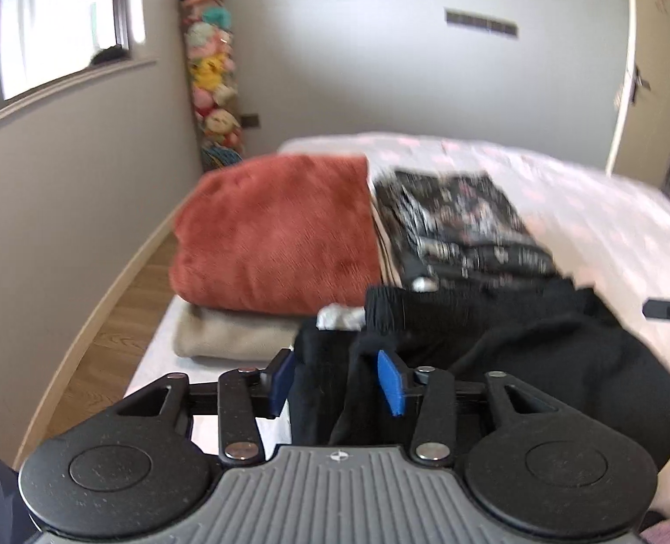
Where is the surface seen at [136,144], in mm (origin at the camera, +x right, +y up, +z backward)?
(-952, 615, -1251)

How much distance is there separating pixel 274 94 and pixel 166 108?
63.0cm

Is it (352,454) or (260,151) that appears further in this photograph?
(260,151)

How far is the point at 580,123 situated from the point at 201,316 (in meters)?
2.296

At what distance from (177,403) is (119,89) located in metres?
1.601

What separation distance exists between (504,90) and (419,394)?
6.639ft

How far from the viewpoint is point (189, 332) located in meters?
0.353

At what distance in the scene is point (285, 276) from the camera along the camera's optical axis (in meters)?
0.327

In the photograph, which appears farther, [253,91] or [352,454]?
[253,91]

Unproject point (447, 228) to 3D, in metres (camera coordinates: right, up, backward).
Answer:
(0.141, 0.055, -0.386)

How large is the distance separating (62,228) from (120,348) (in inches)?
20.19

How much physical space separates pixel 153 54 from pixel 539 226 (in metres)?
1.836

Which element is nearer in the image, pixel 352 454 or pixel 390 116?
pixel 352 454

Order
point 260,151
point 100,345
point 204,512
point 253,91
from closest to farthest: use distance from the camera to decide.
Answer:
point 204,512 < point 100,345 < point 253,91 < point 260,151

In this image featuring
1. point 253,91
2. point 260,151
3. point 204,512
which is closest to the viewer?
point 204,512

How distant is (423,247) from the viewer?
360mm

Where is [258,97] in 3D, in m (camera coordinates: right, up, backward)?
(-0.458, 1.039, -1.693)

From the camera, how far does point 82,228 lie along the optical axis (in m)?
0.982

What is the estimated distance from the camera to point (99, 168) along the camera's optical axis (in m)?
1.038

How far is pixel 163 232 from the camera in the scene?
1537 millimetres

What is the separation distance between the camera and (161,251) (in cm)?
145.3

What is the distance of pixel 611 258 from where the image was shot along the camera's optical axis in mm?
526

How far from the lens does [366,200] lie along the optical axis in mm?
358
